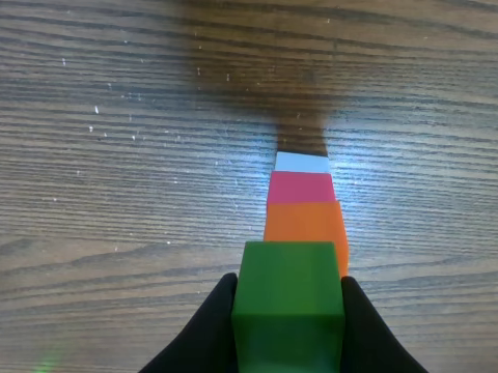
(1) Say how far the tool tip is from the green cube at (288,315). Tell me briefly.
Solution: The separation between the fingertips and the green cube at (288,315) measures 0.024 m.
